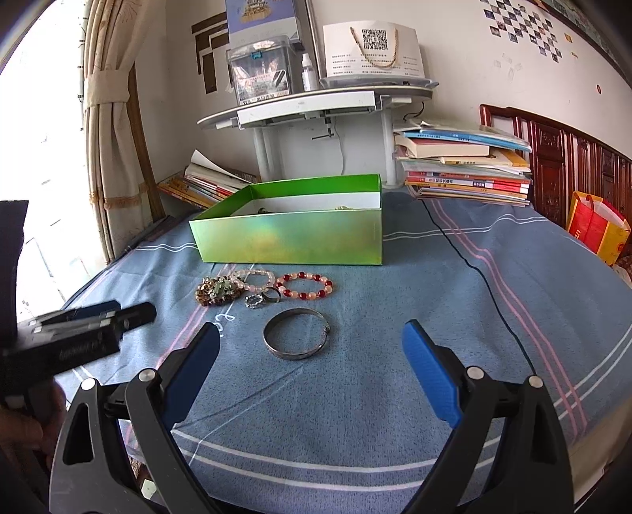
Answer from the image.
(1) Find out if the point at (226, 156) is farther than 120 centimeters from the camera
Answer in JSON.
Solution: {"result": false}
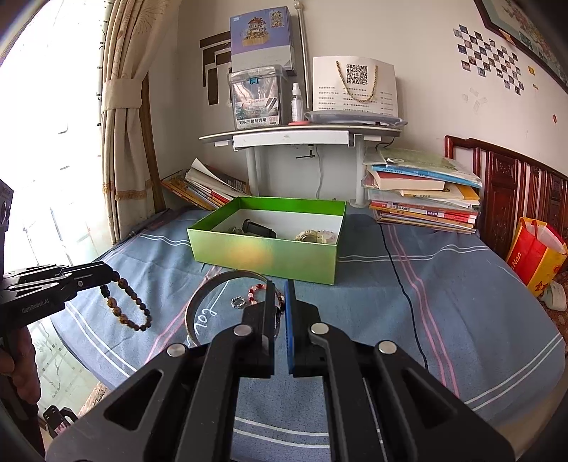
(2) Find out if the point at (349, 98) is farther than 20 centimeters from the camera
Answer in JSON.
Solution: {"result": true}
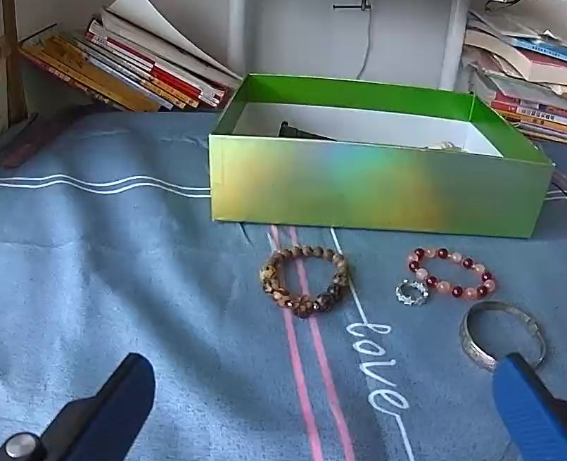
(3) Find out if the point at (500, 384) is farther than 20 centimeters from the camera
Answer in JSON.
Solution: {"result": false}
